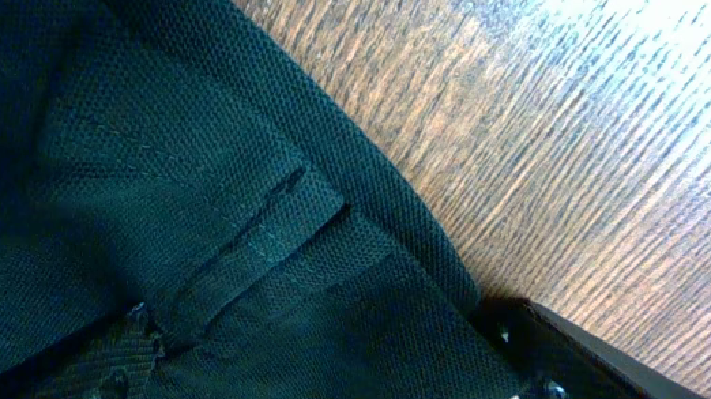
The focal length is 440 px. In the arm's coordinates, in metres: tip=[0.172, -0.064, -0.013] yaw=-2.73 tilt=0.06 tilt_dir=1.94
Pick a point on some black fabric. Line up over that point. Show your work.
Black fabric: pixel (135, 165)
Going straight down, the gripper lands at: (328, 324)
Error right in the picture ~ -0.033 m
Error up in the picture ~ 0.040 m
Picture right, in the arm's axes = (cos(yaw), sin(yaw)) = (cos(-2.73), sin(-2.73)) = (-0.916, -0.400)
Picture up, in the arm's axes = (-sin(yaw), cos(yaw)) = (0.400, -0.916)
Move = error right * picture right + error up * picture up = -0.033 * (-0.916, -0.400) + 0.040 * (0.400, -0.916) = (0.046, -0.023) m
Target = tip + move = (0.172, -0.064) + (0.046, -0.023) = (0.218, -0.087) m
Length of the move = sqrt(0.046**2 + (-0.023)**2) = 0.051 m
Lined up before moving (within 0.02 m)? 0.051 >= 0.02, so no
